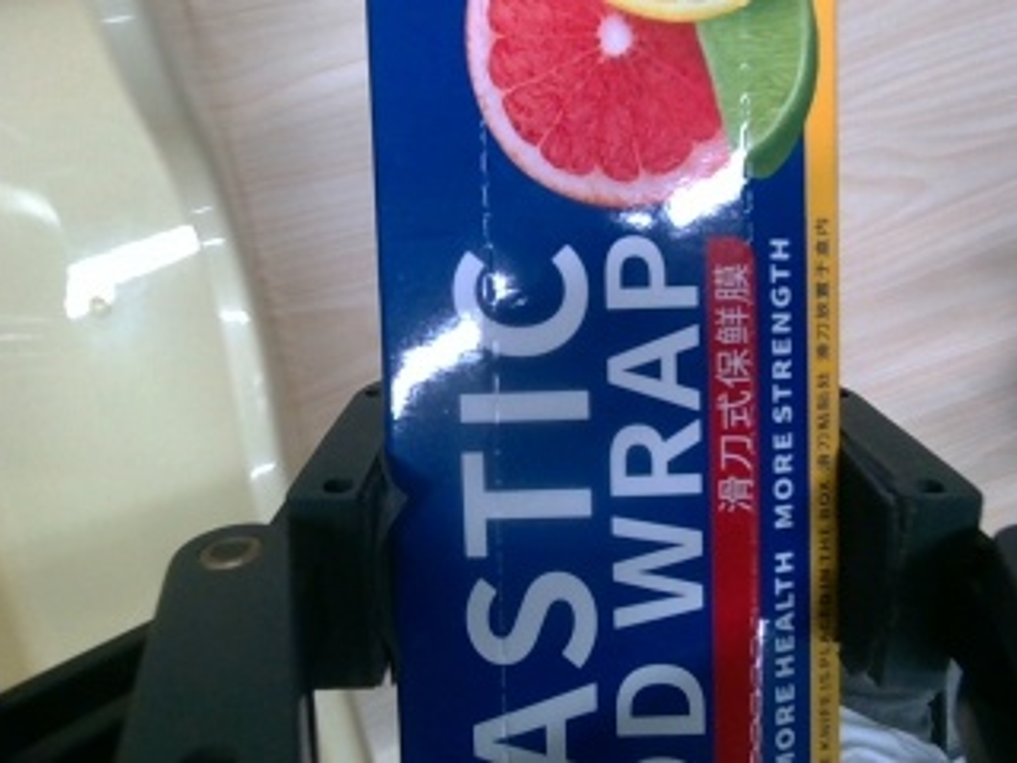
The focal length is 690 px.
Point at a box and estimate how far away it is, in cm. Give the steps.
Position in the image: (605, 395)
Edge pixels: (383, 383), (838, 378)
Apparent size = sqrt((838 - 383)**2 + (383 - 378)**2) = 455 px
True size ~ 5.3 cm
Distance = focal length * true size / apparent size = 690 * 5.3 / 455 = 8.0 cm
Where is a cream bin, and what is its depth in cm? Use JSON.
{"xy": [33, 319], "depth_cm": 30.0}
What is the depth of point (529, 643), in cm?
8.0
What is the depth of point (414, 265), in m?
0.079
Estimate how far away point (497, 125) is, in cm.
7.8
